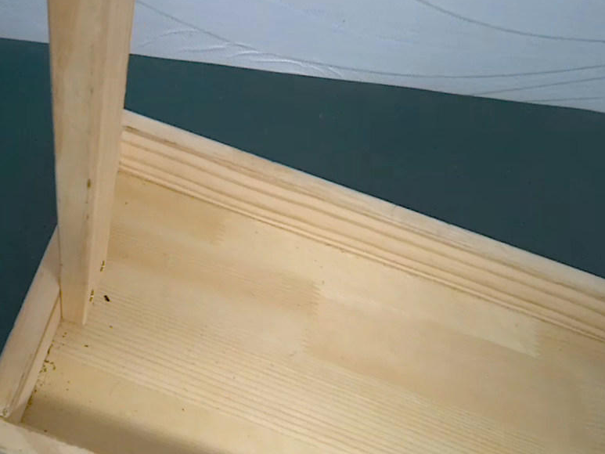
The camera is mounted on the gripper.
<question>Compute the depth of the spot at (415,344) in camera coordinates.</question>
<answer>around 42.0 cm</answer>
<question>Judging from the image, how far is the spot at (415,344) from the spot at (540,165)?</question>
<answer>around 25.3 cm</answer>
<question>How far is the spot at (413,358) to the spot at (432,51)?</question>
<answer>around 28.2 cm</answer>
<question>Checking: how far is the spot at (413,358) from my camera right now?</question>
<answer>around 41.3 cm</answer>
<question>Q: distance between the spot at (466,142) and the spot at (526,86)?</question>
<answer>around 10.1 cm</answer>
